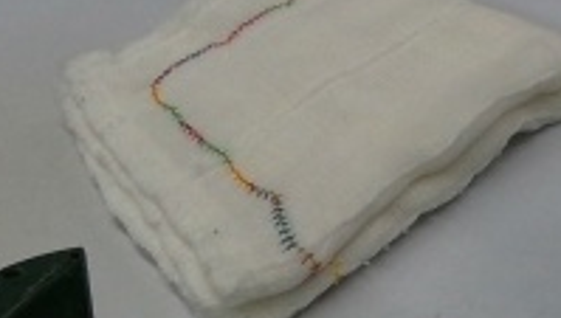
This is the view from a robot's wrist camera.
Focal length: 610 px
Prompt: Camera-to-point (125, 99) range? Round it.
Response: About 9 inches from the camera.

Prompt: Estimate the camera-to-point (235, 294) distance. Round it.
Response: I'd say 6 inches.

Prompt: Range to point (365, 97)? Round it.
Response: Point (365, 97) sits about 7 inches away.

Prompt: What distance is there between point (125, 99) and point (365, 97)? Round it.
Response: roughly 4 inches

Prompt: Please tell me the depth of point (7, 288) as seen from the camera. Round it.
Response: The depth is 3 inches.

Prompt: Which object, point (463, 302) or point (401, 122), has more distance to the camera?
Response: My answer is point (401, 122).

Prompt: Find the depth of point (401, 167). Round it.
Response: The depth is 7 inches.

